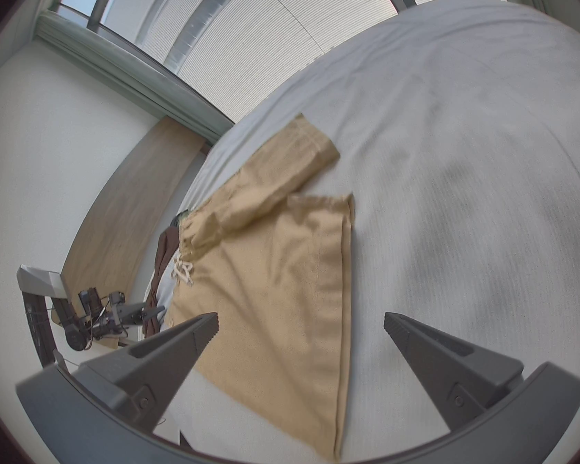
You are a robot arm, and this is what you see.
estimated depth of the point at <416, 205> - 12 cm
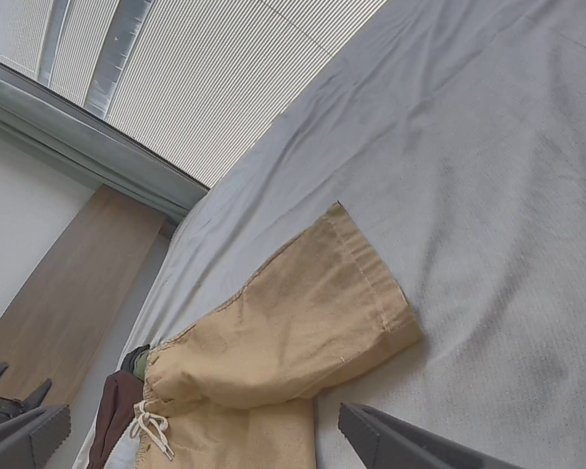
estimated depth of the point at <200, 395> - 32 cm
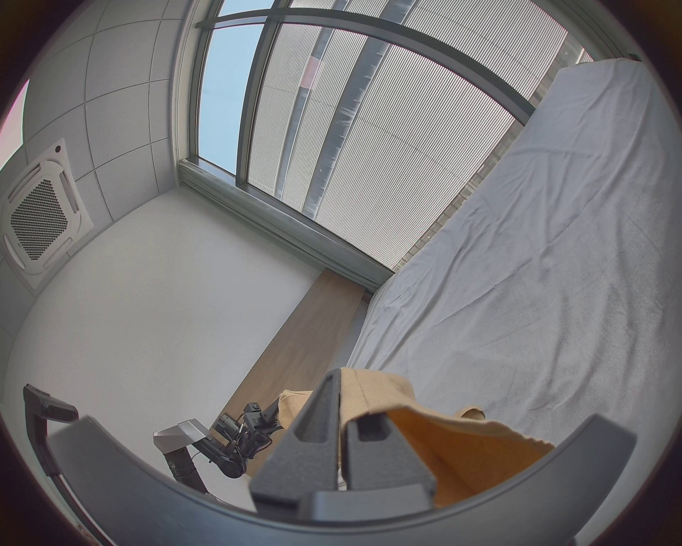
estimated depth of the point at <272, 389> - 90 cm
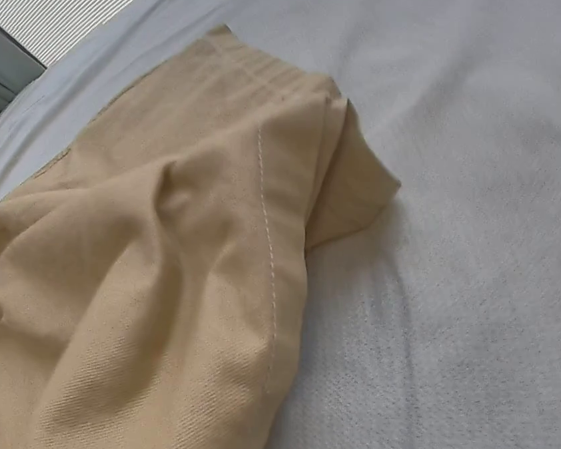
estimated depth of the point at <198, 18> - 40 cm
